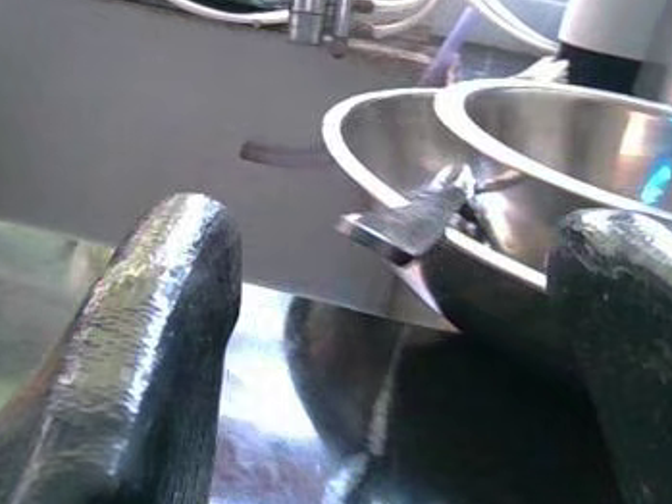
camera-to-point at (320, 10) minus camera-to-point at (214, 247) in cm?
36.0

Which is farther out, the point at (210, 33) or the point at (472, 179)?
point at (210, 33)

Looking at this photo, would you say the point at (476, 251) is nearer to the camera than the point at (622, 416)?
nope

How far does the camera sit from the point at (339, 147) in cm?
19.8

